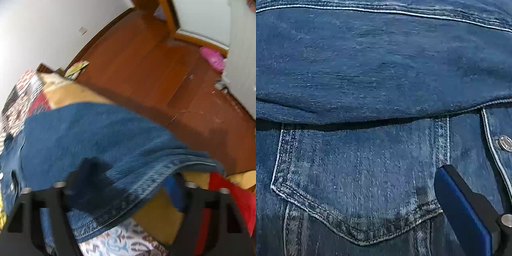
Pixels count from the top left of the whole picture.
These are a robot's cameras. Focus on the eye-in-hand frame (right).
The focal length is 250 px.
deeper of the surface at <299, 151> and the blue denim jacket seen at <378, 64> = The blue denim jacket seen at <378, 64>.
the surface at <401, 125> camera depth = 17.4 cm.
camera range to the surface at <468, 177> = 15.8 cm.
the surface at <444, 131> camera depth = 17.6 cm.
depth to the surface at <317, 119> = 16.1 cm.
